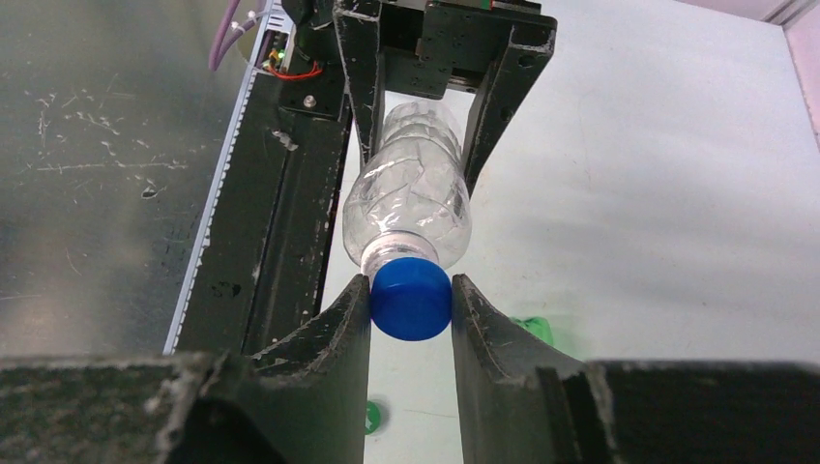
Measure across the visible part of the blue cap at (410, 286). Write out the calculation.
Actual size ≈ 2.8 cm
Opposite edges: (410, 257), (410, 340)
Apparent size = 340 - 257 = 83 px
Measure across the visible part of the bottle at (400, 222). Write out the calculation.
Actual size ≈ 6.1 cm
Opposite edges: (342, 228), (469, 215)
Apparent size = √((469 - 342)² + (228 - 215)²) = 128 px
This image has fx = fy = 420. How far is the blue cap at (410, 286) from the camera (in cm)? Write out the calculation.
Depth = focal length × actual size / apparent size = 420 × 2.8 / 83 = 14.2 cm
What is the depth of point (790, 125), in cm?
64.5
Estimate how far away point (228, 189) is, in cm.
44.3
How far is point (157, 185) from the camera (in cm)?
43.1
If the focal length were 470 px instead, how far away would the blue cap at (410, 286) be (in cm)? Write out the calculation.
Depth = focal length × actual size / apparent size = 470 × 2.8 / 83 = 15.9 cm
